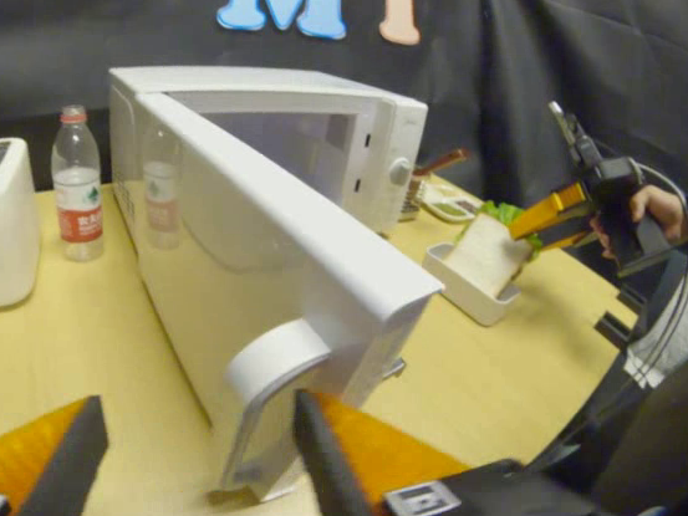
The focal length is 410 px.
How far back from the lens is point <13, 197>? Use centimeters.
29.8 centimeters.

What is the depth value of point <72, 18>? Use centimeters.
44.5 centimeters.

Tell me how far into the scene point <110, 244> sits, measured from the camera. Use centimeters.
50.5 centimeters.

